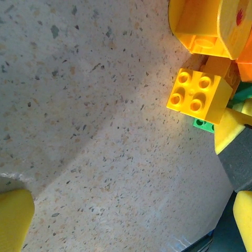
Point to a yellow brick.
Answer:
(198, 97)

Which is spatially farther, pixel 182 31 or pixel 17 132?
pixel 182 31

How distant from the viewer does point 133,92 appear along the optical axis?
0.12 m

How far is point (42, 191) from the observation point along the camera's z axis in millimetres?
100

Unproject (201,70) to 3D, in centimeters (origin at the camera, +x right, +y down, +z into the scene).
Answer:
(6.6, -4.9, 17.7)

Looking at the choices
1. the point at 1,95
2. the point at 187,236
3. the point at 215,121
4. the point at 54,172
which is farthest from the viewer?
the point at 187,236

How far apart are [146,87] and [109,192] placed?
0.08 m

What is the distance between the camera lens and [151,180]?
0.18 metres

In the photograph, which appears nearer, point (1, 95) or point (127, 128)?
point (1, 95)

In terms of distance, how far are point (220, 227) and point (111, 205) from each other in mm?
688

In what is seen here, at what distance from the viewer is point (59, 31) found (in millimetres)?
79

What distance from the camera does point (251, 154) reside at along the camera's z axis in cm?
14.5

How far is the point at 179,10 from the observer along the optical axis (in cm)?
12.5

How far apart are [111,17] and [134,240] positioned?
0.20 m

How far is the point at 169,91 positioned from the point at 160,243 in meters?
0.22

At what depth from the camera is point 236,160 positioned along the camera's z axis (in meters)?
0.16

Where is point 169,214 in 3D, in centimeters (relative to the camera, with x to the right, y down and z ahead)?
(5.5, 11.1, 25.5)

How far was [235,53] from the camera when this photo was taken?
0.14 meters
